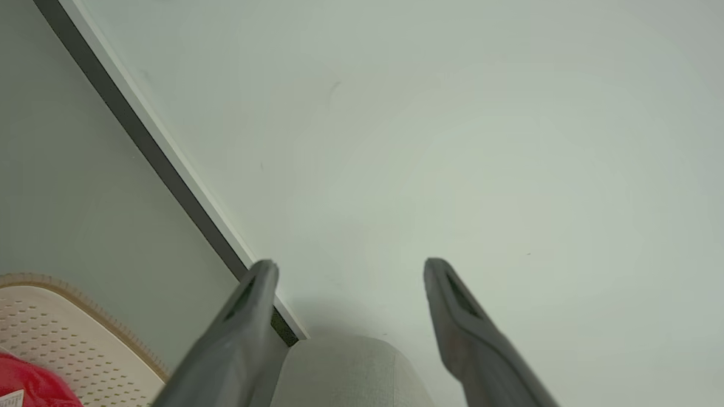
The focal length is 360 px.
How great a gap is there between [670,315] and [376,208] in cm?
64.9

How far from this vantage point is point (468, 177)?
2.066 feet

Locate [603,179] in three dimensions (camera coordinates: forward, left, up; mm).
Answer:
(609, -393, 39)

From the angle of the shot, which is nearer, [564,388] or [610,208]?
[610,208]

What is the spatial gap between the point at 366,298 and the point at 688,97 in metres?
0.633

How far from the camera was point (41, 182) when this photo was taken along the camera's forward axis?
465mm

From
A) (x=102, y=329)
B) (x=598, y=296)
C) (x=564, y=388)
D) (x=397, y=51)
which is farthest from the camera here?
(x=564, y=388)

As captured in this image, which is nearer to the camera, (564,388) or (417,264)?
(417,264)

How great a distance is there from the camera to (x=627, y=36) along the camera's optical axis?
50.9 cm

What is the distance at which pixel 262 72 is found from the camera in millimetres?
571

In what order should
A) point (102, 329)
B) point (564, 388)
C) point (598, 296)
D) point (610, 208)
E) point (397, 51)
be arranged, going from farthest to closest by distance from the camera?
point (564, 388), point (598, 296), point (610, 208), point (397, 51), point (102, 329)

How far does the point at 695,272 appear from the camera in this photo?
0.677 meters

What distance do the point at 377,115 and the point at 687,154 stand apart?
0.481 meters

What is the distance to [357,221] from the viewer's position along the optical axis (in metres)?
0.692

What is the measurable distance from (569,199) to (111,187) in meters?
0.766

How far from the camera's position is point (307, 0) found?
51.9cm

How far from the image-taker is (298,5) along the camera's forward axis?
0.524 meters

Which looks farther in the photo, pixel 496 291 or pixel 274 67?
pixel 496 291

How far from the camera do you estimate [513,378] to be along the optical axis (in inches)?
2.65

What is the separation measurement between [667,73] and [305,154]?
1.772 ft

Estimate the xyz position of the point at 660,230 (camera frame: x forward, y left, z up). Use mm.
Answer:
(643, -521, -48)

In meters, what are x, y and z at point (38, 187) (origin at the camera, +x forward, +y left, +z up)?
(0.458, 0.439, 0.023)

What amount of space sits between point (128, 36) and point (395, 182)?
19.07 inches
